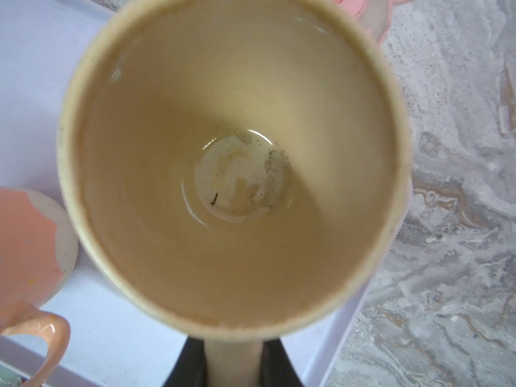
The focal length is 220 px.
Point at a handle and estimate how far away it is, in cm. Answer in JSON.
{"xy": [232, 359], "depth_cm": 6.2}
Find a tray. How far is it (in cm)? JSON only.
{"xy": [2, 50], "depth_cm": 17.4}
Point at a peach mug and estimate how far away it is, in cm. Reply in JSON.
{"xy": [0, 242], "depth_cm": 11.5}
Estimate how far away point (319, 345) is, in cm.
17.6
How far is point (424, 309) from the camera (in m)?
0.175
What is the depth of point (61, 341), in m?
0.133
